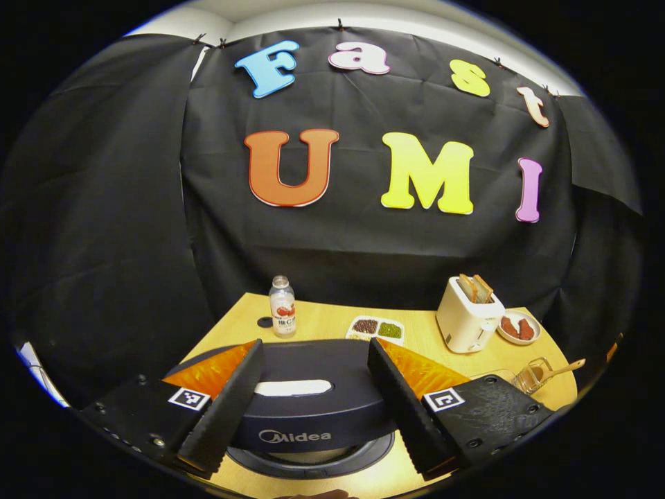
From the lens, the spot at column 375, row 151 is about 60.1 cm away.
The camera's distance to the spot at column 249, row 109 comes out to 57.2 cm.
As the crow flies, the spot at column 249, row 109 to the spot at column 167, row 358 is 111.4 cm.
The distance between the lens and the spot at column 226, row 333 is 52.2 cm.
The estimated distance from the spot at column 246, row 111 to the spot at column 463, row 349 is 103.7 cm.
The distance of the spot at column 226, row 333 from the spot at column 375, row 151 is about 73.7 cm.
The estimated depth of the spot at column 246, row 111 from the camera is 57.5 cm.
